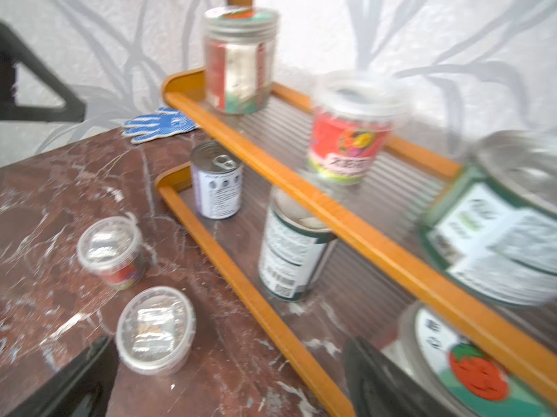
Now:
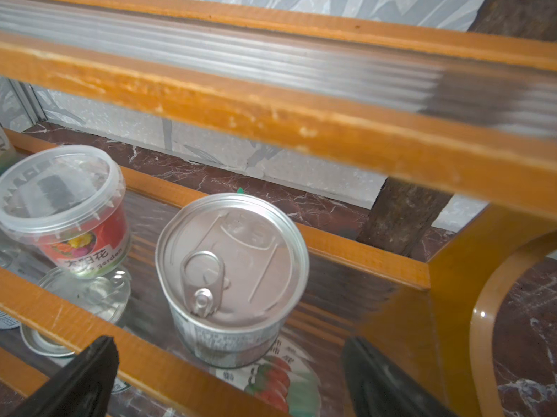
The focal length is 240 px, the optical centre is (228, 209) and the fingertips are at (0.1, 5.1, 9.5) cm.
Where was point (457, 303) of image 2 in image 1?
out of view
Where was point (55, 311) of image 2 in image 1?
[313, 191]
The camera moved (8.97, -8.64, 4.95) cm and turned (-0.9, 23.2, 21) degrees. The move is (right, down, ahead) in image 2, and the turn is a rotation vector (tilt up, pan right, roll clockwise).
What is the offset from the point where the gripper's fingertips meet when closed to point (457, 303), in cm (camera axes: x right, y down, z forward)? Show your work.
In image 1: out of view, so can't triangulate
Estimated depth ≈ 14.7 cm
Right of the camera ≈ 14.0 cm
Down from the camera ≈ 5.4 cm
From the fingertips = (right, down, depth) - fingertips = (14.0, 5.4, 14.7) - (0.1, 5.1, 9.5) = (13.9, 0.3, 5.2) cm
Would the fingertips close on that exact spot? no
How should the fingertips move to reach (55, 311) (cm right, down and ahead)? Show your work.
In image 1: (313, 191)
Lens distortion: small
Corrected for the turn = (313, 191) rotated by (0.9, -23.2, -21) degrees = (203, 178)
Shift in x = 203 - 55 = 148 px
Pixels from centre = 203 - 228 = -25 px
Depth = (focal length * move right - pixels from centre * move ahead) / shift = (240 * 8.97 - (-25) * 4.95) / 148 = (2152.8 - (-123.75)) / 148 = 2276.55 / 148 = 15.4 cm
Right of the camera ≈ -11.1 cm
Down from the camera ≈ 6.1 cm
From the fingertips = (right, down, depth) - fingertips = (-11.1, 6.1, 15.4) - (0.1, 5.1, 9.5) = (-11.2, 1.0, 5.9) cm
Would the fingertips close on that exact spot? no
